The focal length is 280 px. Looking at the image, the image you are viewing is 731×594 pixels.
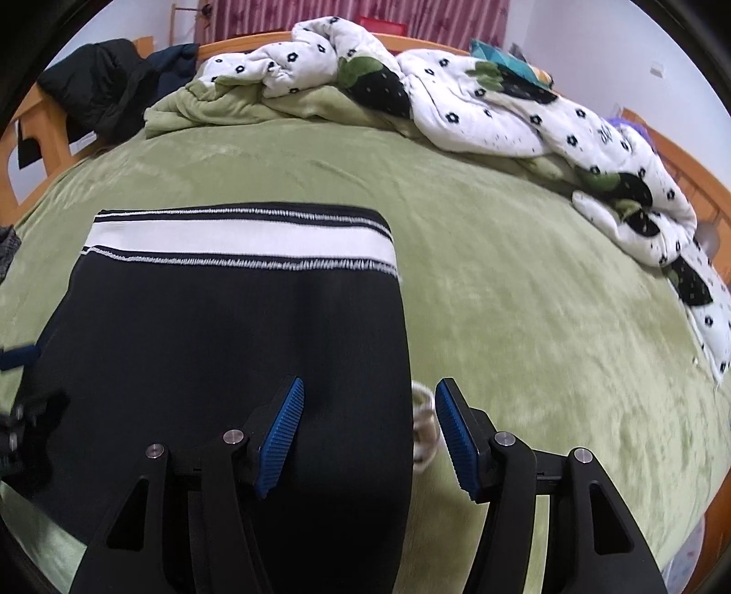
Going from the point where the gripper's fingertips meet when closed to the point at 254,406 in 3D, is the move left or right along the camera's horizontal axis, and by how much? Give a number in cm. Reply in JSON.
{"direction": "left", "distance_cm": 5.4}

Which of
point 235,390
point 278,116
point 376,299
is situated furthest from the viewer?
point 278,116

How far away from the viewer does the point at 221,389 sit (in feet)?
0.393

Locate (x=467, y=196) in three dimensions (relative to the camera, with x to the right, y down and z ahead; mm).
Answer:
(137, -165, 362)

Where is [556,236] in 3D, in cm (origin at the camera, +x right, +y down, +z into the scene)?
(27.8, -11.3, 34.5)

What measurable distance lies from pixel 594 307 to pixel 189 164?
623 millimetres

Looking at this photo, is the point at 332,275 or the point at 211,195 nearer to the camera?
the point at 332,275

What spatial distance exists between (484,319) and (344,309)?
0.443ft

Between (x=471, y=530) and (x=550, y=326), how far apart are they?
19.2 cm

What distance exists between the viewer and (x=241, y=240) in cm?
16.4

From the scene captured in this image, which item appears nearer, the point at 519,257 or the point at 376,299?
the point at 376,299

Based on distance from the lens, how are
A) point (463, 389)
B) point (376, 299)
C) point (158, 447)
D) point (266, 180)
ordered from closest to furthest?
point (158, 447) → point (376, 299) → point (463, 389) → point (266, 180)

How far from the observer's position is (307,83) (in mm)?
447

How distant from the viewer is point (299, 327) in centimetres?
13.9

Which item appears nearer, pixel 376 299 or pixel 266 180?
pixel 376 299

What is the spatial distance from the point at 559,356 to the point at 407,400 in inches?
6.74

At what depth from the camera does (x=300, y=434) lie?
0.362ft

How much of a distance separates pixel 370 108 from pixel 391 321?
547 millimetres

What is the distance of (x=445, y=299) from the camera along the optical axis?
0.233 m

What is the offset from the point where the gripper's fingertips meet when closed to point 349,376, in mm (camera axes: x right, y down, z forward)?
(-11, -7, -2)

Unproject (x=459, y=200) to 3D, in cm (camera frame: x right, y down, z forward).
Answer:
(12.0, -15.2, 34.9)

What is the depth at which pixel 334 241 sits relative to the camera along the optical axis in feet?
0.549

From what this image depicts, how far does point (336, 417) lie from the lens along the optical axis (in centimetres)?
11.6

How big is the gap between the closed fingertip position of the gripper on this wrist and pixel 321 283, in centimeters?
6.4

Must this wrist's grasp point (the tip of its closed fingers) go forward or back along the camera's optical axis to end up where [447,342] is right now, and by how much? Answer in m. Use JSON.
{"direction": "forward", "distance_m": 0.076}

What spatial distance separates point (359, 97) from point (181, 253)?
52.0 cm

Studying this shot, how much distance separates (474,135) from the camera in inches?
16.74
